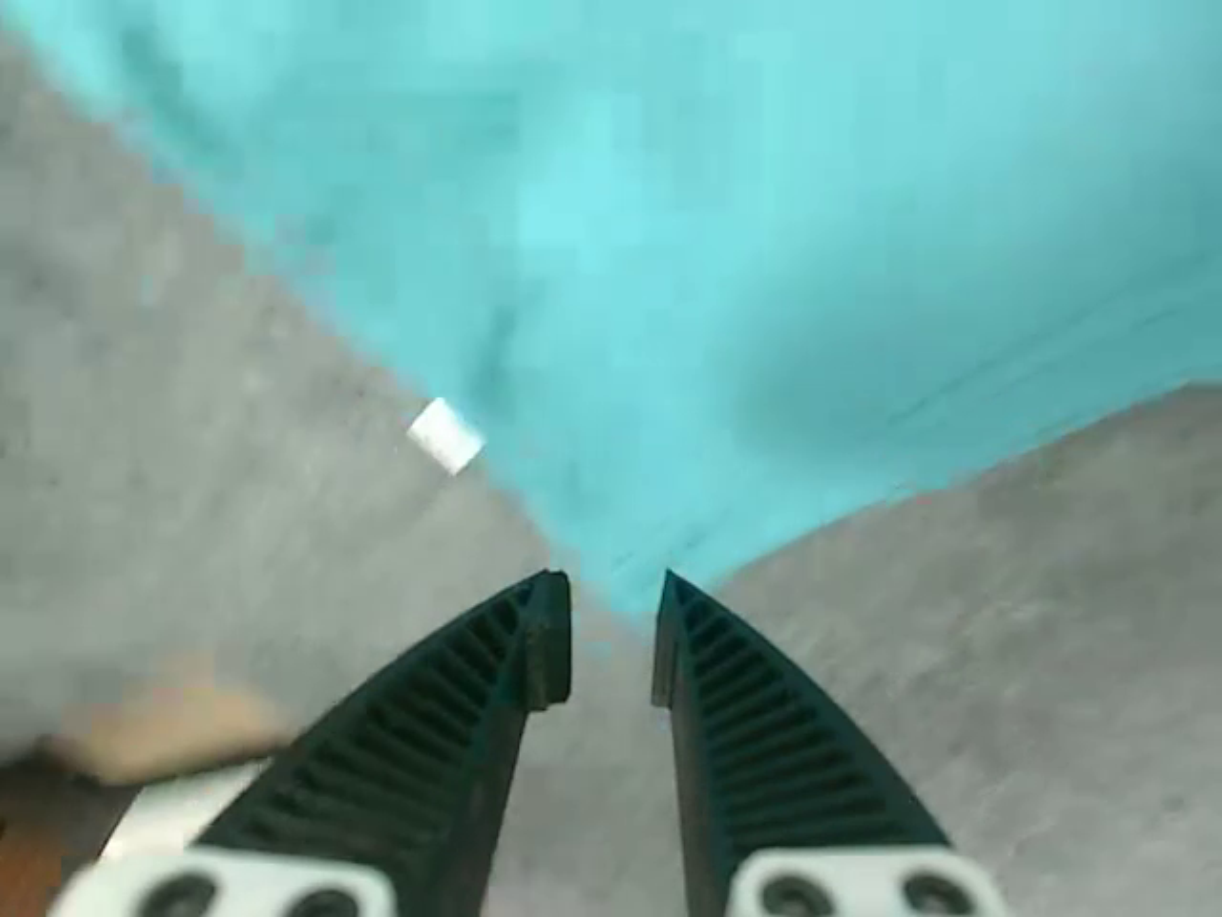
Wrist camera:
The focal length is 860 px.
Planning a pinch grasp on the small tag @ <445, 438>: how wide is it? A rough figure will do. Approximately 15 millimeters.
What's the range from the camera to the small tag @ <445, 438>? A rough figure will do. Approximately 188 millimeters.
